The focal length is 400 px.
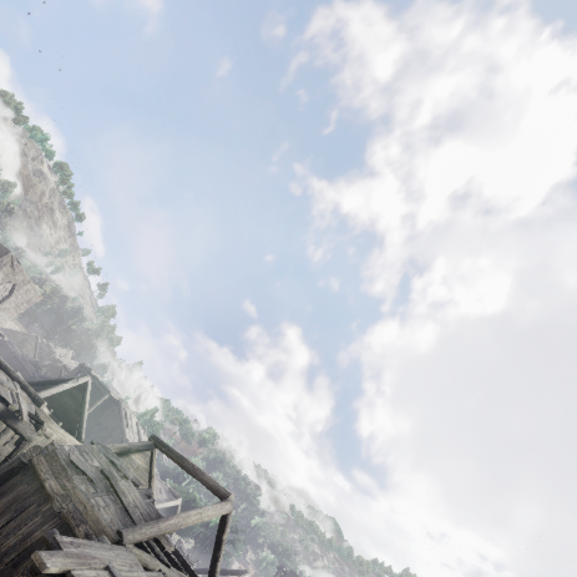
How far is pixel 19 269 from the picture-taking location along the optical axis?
34.7 metres

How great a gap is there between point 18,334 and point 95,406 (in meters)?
23.8

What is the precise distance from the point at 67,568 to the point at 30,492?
5431mm

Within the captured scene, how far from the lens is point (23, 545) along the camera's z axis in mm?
9784

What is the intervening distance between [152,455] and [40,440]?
8442 mm

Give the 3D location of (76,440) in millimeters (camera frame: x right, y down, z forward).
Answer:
(-12804, 9191, 21886)

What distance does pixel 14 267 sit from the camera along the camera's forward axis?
34.3 metres

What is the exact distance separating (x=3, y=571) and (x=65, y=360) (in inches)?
2445

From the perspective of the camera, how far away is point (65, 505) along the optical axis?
10533mm

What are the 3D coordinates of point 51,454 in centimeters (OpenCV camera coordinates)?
(-792, 555, 1199)

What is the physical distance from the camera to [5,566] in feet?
31.0

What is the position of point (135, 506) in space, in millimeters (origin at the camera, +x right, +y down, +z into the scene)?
(-4918, 6978, 11607)

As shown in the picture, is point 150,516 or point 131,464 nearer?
point 150,516

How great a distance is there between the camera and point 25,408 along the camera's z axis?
1711 cm

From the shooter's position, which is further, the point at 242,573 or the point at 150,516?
the point at 242,573

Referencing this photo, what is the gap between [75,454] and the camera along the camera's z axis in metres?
12.3

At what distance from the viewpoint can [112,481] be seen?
12.0 meters

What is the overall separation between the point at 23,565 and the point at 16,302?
108ft

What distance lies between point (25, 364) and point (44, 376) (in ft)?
9.92

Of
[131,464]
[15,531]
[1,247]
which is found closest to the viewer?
[15,531]

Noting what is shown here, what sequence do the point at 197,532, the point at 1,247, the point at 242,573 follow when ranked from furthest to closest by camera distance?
1. the point at 197,532
2. the point at 1,247
3. the point at 242,573

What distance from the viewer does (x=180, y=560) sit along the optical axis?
1695 centimetres

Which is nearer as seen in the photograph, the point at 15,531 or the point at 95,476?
the point at 15,531
